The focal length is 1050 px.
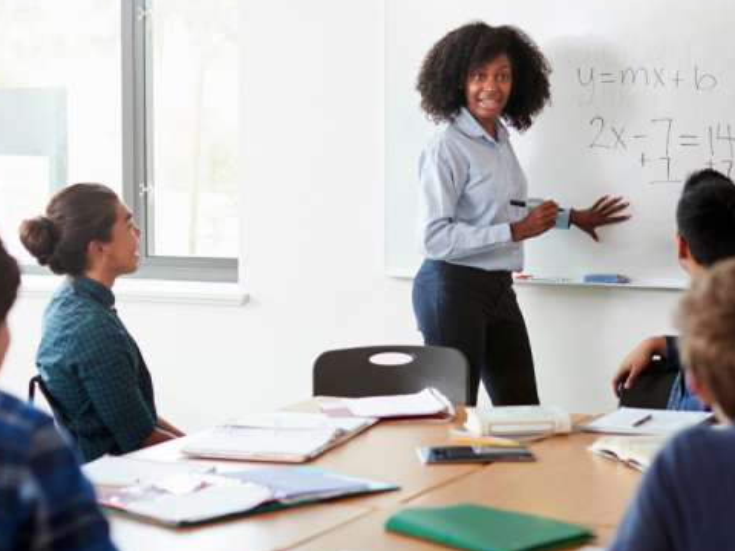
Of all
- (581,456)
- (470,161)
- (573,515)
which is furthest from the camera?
(470,161)

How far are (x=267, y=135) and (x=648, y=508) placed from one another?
3.05 meters

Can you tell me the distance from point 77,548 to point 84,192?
1599mm

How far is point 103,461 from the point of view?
6.78 ft

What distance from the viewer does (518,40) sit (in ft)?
11.3

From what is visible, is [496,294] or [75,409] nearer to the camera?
[75,409]

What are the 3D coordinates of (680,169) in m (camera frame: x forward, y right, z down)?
(3.44, 1.04, -0.35)

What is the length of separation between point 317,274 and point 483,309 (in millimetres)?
812

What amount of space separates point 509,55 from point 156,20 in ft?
5.21

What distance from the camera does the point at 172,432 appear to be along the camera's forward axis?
8.64 feet

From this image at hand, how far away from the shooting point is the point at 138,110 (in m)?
4.29

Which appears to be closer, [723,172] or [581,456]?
[581,456]

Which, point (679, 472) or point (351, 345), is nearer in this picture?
point (679, 472)

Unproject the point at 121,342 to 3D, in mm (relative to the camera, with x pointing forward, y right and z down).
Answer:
(2394, -552, 150)

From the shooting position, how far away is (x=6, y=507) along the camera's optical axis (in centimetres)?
105

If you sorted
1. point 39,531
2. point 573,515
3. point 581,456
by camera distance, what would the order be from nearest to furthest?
point 39,531 → point 573,515 → point 581,456

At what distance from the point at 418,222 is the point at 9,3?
7.47ft

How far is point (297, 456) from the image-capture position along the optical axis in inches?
83.2

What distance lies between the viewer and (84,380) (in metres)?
2.35

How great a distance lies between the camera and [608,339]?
357cm

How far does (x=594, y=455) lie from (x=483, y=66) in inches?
61.6

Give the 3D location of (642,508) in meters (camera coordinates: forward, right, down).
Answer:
(1.08, 0.29, 0.24)

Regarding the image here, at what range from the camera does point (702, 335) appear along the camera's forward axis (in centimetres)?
115
